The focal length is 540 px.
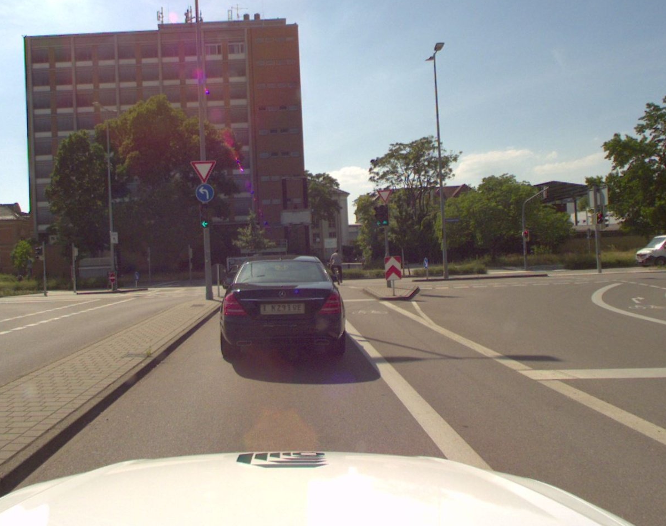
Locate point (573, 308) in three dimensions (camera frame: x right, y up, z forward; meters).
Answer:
(5.86, -1.10, 14.23)

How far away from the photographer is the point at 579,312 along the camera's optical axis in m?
13.4

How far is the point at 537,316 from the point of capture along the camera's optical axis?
12.7 metres

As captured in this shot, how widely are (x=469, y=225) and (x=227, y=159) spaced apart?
26.4 m

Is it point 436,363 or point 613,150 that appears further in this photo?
point 613,150

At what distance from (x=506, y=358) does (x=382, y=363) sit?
1.78 meters

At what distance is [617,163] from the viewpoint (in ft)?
178

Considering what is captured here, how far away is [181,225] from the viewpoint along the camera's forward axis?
54.2m

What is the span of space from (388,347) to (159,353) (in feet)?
11.8

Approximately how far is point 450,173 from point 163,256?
132ft

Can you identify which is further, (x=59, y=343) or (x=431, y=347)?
(x=59, y=343)

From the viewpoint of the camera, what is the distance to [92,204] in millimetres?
52214

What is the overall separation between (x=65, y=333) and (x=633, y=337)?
10792 mm

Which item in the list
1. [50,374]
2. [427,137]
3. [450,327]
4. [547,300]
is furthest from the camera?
[427,137]

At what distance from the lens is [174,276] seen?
57.8m

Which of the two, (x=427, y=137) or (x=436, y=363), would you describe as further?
(x=427, y=137)

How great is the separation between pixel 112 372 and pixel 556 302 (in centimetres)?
1276

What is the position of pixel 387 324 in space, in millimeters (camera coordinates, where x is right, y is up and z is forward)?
(1065, -1268, 11573)

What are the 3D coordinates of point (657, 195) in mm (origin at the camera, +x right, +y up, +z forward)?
(28397, 6001, 51314)

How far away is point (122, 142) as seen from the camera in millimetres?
58605

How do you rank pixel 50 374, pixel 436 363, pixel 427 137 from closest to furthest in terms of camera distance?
pixel 50 374 → pixel 436 363 → pixel 427 137

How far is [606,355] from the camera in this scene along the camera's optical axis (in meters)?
8.11

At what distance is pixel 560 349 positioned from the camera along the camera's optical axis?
863cm
